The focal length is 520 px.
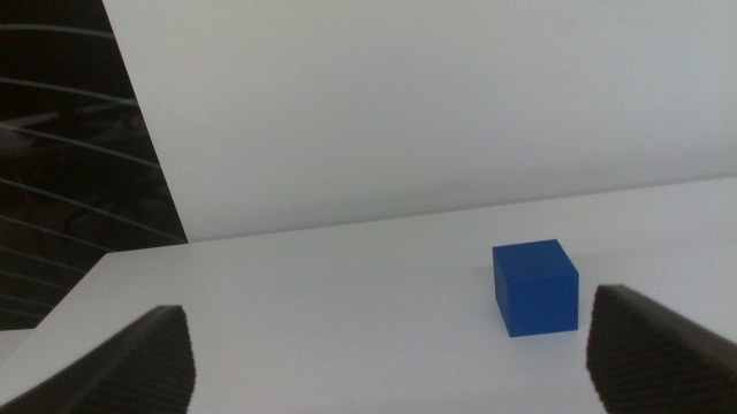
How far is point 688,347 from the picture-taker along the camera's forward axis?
8.6 cm

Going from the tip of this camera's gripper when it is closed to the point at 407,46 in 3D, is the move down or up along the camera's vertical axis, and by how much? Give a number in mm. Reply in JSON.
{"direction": "up", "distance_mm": 204}

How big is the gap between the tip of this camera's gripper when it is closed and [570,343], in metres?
0.301

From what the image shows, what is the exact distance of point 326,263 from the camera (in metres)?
0.527

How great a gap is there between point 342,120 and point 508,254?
27.6cm

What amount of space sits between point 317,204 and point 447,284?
23.5cm

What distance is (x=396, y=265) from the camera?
1.656 ft

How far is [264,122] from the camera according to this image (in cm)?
59.8

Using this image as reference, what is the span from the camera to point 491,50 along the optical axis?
56.1 centimetres

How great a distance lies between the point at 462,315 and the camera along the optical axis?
1.386 ft

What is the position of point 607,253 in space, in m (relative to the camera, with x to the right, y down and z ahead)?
(0.214, 0.042, 0.470)

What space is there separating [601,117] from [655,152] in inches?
3.20

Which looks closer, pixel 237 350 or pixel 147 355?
pixel 147 355

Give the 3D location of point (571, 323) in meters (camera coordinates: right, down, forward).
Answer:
(0.149, 0.085, 0.383)

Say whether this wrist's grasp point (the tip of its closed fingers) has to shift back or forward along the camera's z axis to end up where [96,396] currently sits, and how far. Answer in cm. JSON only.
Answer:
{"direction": "back", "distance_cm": 3.6}

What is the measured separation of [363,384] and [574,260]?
0.226 metres

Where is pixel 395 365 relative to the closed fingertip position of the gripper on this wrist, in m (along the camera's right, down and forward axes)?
(0.016, 0.085, 0.263)

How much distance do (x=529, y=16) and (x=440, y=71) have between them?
0.105 m

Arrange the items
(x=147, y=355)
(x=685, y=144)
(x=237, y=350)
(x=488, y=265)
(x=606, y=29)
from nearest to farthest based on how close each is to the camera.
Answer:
1. (x=147, y=355)
2. (x=237, y=350)
3. (x=488, y=265)
4. (x=606, y=29)
5. (x=685, y=144)

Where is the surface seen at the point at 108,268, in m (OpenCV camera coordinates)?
(-0.293, 0.069, 0.592)

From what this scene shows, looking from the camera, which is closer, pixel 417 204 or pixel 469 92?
pixel 469 92

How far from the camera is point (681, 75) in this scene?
571mm

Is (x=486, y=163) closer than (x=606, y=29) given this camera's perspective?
No

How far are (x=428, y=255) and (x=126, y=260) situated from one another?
1.152ft

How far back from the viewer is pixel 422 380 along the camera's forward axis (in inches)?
14.39

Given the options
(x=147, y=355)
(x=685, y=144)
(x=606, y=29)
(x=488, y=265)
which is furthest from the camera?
(x=685, y=144)

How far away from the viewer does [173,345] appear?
110 millimetres
